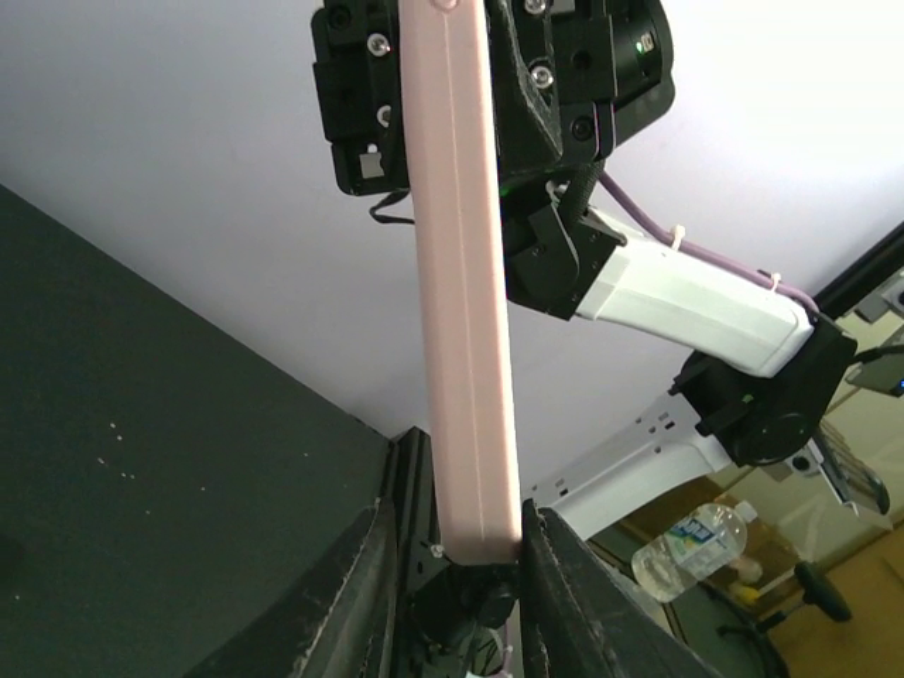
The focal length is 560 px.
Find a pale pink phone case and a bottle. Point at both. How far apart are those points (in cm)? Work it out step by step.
Pale pink phone case: at (444, 52), depth ~ 8.1 cm
Bottle: at (708, 540), depth ~ 88.9 cm
Gap across the image ~ 54.7 cm
Depth gap = 88.9 - 8.1 = 80.8 cm
Total distance = sqrt(gap across the image**2 + depth gap**2) = sqrt(54.7**2 + 80.8**2) = 97.6 cm
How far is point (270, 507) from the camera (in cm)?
53.6
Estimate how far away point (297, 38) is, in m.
0.599
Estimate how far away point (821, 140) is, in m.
0.640
